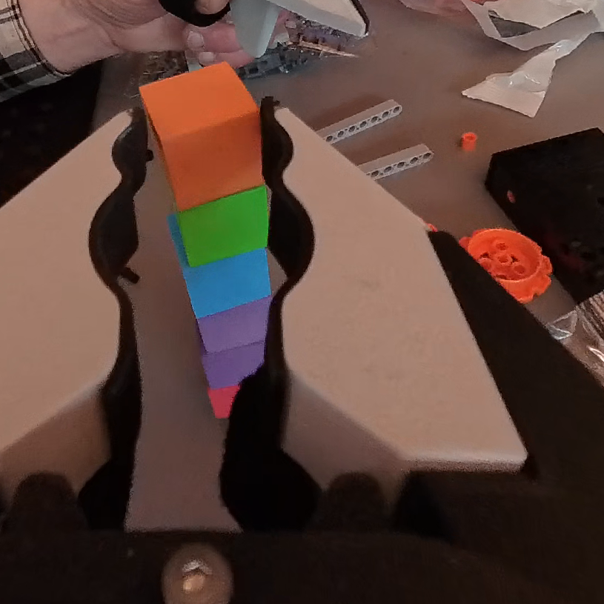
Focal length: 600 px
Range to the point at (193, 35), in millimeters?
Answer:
Its depth is about 282 mm.
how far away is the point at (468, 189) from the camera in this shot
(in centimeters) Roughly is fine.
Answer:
33 cm or so.
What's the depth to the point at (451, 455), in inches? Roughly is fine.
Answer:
Roughly 3 in from the viewpoint.
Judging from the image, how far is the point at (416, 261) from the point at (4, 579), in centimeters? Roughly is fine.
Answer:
Approximately 6 cm.
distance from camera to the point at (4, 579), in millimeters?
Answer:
Maybe 52 mm.
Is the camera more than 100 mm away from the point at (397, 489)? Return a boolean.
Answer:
false
